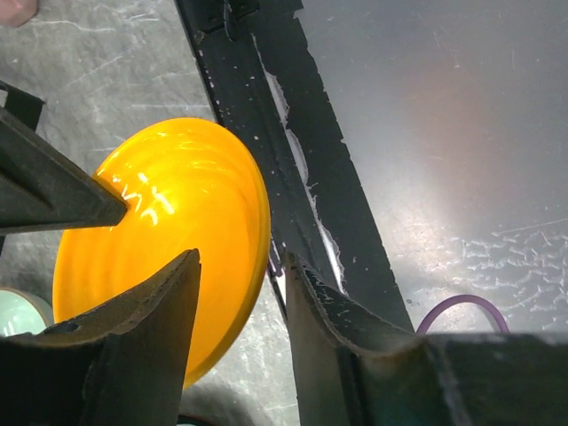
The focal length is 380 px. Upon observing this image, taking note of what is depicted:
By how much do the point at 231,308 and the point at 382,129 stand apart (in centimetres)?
30.4

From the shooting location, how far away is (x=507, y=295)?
388 mm

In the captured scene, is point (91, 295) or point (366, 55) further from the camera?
point (366, 55)

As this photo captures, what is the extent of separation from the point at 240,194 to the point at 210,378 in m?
0.319

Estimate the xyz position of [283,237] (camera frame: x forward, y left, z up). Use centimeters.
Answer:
(41.0, 0.1, -2.6)

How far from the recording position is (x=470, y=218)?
0.392 metres

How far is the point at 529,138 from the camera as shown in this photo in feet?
1.275

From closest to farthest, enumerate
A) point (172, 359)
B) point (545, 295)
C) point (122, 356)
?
point (122, 356), point (172, 359), point (545, 295)

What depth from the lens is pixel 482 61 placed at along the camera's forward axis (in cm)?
39.3

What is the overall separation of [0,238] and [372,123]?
1.411 feet

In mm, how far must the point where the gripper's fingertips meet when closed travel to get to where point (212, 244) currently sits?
40

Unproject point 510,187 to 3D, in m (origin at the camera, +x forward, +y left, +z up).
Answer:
(0.389, -0.221, 0.025)

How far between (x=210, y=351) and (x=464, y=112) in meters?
0.361

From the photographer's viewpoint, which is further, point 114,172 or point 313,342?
point 114,172

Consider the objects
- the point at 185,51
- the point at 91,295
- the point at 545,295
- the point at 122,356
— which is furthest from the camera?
the point at 185,51

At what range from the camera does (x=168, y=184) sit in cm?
19.9

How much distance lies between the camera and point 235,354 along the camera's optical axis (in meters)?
0.416

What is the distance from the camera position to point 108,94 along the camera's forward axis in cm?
43.2

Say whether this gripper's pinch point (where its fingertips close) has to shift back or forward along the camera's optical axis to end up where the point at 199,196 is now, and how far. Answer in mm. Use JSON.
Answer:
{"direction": "forward", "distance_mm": 43}

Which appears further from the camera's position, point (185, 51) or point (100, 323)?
point (185, 51)

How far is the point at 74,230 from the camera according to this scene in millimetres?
195

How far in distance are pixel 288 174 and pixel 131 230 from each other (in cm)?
22.9

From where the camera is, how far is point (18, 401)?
0.041 meters

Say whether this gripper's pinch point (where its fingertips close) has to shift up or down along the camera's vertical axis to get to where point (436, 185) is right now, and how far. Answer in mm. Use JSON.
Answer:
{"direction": "up", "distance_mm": 45}

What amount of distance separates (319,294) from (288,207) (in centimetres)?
31.1

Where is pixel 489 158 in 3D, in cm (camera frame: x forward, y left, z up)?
(39.1, -20.1, 5.4)

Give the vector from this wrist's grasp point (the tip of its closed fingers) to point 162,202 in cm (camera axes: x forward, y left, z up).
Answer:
(5.4, 4.8, 2.4)
